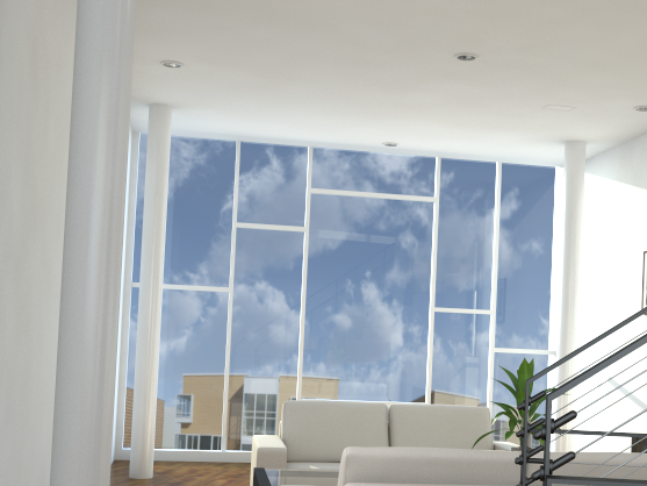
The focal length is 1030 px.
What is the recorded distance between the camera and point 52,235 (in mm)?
3883

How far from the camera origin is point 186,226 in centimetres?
781

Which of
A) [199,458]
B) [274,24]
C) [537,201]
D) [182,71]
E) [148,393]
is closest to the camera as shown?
[274,24]

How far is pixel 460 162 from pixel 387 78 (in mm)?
2438

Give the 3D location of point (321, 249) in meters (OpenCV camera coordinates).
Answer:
(-0.01, 0.05, 7.93)

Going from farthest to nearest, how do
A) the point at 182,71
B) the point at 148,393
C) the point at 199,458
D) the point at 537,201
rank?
the point at 537,201
the point at 199,458
the point at 148,393
the point at 182,71

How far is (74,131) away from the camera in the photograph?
2.69 meters

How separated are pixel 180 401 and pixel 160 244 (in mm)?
1498

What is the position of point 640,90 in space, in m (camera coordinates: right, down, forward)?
(1.78, -0.86, 5.72)

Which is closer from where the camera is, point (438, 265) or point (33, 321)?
point (33, 321)

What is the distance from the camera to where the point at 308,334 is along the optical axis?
25.8 feet

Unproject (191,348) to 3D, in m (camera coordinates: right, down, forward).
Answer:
(-0.98, 0.79, 7.73)

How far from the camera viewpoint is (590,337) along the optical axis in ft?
24.6

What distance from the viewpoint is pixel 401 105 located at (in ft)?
21.1

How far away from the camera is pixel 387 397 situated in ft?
25.9

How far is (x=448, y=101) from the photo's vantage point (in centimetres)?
626

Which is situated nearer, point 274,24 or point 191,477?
point 274,24

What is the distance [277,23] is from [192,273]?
319 centimetres

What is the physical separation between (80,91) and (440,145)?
515cm

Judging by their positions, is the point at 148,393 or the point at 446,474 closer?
the point at 446,474

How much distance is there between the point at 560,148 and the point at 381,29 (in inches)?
114

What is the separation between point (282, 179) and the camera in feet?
26.0

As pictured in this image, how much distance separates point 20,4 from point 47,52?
0.53 m
